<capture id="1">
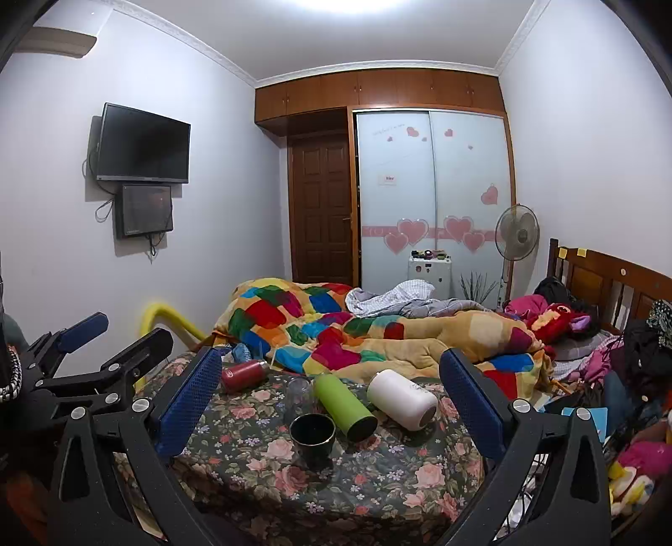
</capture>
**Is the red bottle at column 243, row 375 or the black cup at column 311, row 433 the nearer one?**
the black cup

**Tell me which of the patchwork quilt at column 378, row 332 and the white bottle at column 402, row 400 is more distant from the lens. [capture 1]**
the patchwork quilt

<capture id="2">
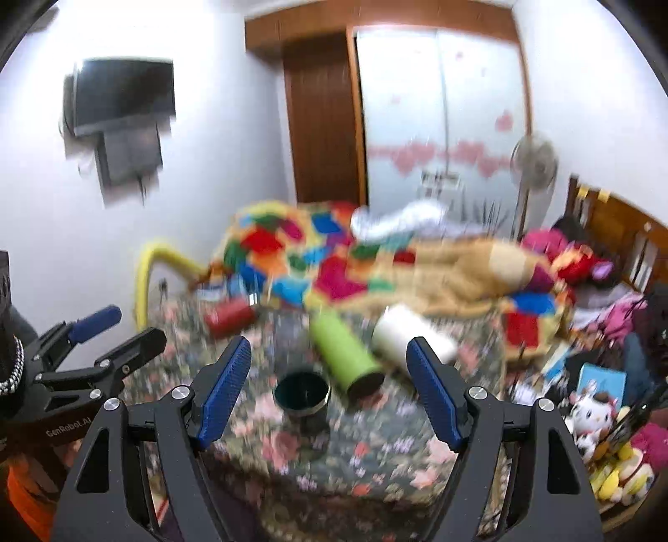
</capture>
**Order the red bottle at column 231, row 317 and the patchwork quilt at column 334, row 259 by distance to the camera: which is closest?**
the red bottle

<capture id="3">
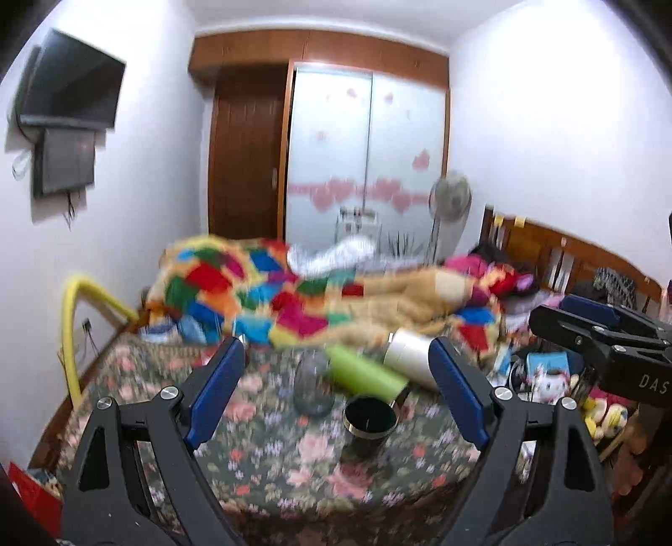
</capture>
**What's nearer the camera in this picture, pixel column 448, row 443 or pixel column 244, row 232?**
pixel column 448, row 443

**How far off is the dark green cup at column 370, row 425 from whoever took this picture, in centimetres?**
about 32.4 centimetres

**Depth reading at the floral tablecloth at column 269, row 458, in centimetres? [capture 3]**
about 29.2 centimetres

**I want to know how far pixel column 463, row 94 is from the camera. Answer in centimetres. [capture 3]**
about 173.0 centimetres

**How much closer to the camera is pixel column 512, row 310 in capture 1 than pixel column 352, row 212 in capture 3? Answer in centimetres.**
89.6 centimetres

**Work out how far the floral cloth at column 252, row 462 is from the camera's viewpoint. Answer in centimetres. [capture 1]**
about 36.5 centimetres

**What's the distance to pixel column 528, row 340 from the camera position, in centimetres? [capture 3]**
about 85.3 centimetres

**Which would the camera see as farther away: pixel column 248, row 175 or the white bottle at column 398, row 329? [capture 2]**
pixel column 248, row 175

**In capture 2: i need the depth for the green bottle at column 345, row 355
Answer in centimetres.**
about 37.8 centimetres

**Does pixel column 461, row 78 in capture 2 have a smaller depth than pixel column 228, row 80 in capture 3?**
yep

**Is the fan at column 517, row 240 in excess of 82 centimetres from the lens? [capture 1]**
yep

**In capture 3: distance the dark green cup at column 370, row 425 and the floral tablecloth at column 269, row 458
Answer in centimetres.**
about 15.8 centimetres

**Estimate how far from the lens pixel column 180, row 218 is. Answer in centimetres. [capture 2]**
about 148.7 centimetres

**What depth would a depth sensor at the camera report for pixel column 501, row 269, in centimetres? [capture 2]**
about 62.3 centimetres

